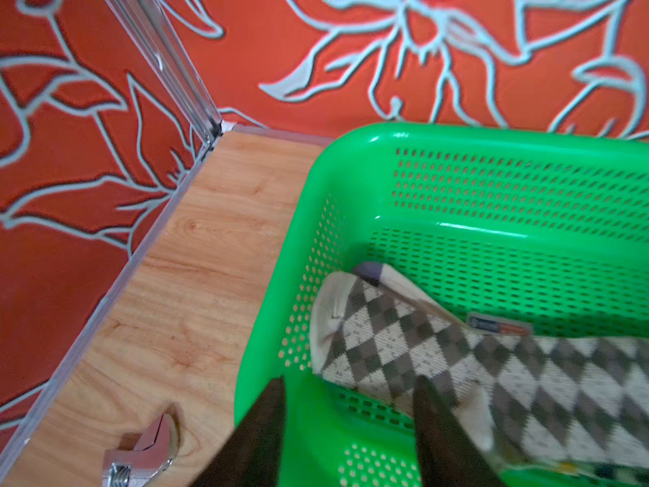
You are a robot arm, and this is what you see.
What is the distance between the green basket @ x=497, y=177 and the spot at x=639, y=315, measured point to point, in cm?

Just about 16.6 cm.

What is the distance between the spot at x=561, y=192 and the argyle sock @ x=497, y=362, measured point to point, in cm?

Just about 15.0 cm.

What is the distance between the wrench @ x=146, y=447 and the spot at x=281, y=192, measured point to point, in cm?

Just about 26.0 cm.

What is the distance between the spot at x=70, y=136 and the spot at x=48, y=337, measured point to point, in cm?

Just about 20.2 cm.

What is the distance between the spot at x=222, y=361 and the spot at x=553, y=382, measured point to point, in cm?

Just about 27.4 cm.

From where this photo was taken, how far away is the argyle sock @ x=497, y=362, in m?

0.199 m from the camera.

